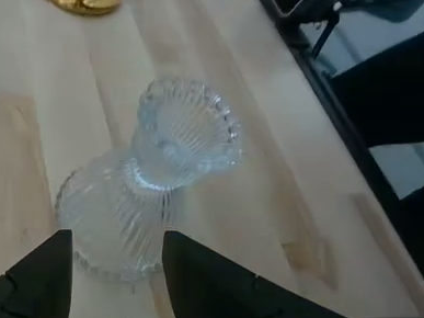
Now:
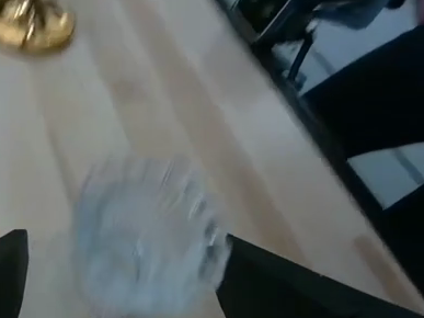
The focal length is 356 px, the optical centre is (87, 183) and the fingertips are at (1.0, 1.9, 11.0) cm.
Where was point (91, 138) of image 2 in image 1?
[131, 89]
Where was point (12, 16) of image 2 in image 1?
out of view
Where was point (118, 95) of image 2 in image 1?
[156, 56]
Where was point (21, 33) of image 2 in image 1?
out of view
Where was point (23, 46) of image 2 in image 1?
[76, 4]
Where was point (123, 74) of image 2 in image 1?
[161, 37]
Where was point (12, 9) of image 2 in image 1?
out of view
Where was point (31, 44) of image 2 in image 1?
[83, 3]
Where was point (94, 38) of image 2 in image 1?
[139, 5]
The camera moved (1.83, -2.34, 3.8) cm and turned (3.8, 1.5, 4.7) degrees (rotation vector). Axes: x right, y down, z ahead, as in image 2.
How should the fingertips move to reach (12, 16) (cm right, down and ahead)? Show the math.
Match in image 1: out of view, so can't triangulate
Depth ≈ 24.6 cm
Right of the camera = (x - centre x) * depth / focal length = (12 - 87) * 24.6 / 356 = -5.2 cm
Down from the camera = (y - centre y) * depth / focal length = (16 - 183) * 24.6 / 356 = -11.5 cm
Offset = (right, down, depth) - fingertips = (-5.2, -11.5, 24.6) - (1.0, 1.9, 11.0) = (-6.2, -13.4, 13.6) cm
Between the fingers? no
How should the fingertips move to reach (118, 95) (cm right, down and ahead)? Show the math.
Match in image 1: (156, 56)
Lens distortion: small
Corrected for the turn = (156, 56) rotated by (-3.8, -1.5, -4.7) degrees = (136, 78)
Shift in x = 136 - 118 = 18 px
Pixels from centre = 136 - 87 = 49 px
Depth = (focal length * move right - pixels from centre * move ahead) / shift = (356 * 1.83 - 49 * 3.8) / 18 = (651.48 - 186.2) / 18 = 465.28 / 18 = 25.8 cm
Right of the camera = (x - centre x) * depth / focal length = (118 - 87) * 25.8 / 356 = 2.2 cm
Down from the camera = (y - centre y) * depth / focal length = (95 - 183) * 25.8 / 356 = -6.4 cm
Offset = (right, down, depth) - fingertips = (2.2, -6.4, 25.8) - (1.0, 1.9, 11.0) = (1.2, -8.3, 14.8) cm
Between the fingers? no
